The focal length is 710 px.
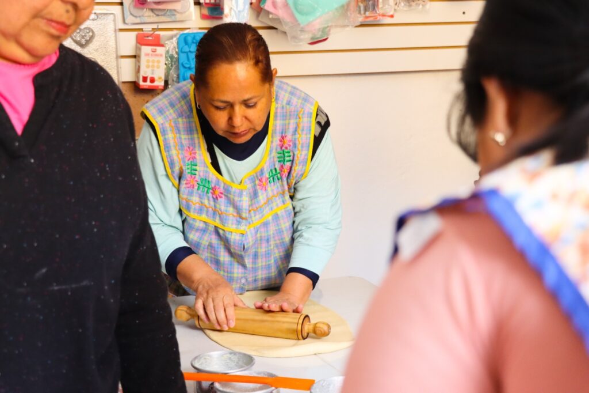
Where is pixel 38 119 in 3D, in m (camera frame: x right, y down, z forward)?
(-0.35, -0.11, 0.98)

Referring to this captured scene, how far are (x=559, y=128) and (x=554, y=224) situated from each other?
0.08 metres

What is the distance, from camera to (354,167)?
317 centimetres

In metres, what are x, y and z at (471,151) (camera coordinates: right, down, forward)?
(0.19, -0.05, 0.75)

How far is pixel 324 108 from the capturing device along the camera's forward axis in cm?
300

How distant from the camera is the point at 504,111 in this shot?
62 cm

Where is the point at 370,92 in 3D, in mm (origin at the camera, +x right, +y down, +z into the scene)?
(329, -452, 3094)

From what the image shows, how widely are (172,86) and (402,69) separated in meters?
1.06

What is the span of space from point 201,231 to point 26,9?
1.25 m

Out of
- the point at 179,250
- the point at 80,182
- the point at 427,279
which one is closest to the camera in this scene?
the point at 427,279

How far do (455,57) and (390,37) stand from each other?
36 centimetres

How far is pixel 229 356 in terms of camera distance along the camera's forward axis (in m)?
1.54

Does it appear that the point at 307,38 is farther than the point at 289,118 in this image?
Yes

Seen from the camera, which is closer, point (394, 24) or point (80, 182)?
point (80, 182)

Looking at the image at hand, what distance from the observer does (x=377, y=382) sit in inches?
24.7

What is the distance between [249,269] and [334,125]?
111 cm

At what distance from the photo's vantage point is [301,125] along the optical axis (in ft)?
7.06

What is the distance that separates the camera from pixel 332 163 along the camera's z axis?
2.24 metres

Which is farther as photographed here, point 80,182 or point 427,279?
point 80,182

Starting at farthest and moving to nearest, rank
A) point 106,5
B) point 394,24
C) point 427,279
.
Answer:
point 394,24
point 106,5
point 427,279

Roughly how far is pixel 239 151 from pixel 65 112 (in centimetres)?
110

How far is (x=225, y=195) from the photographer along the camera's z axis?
208 cm

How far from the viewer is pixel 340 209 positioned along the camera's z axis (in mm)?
2285
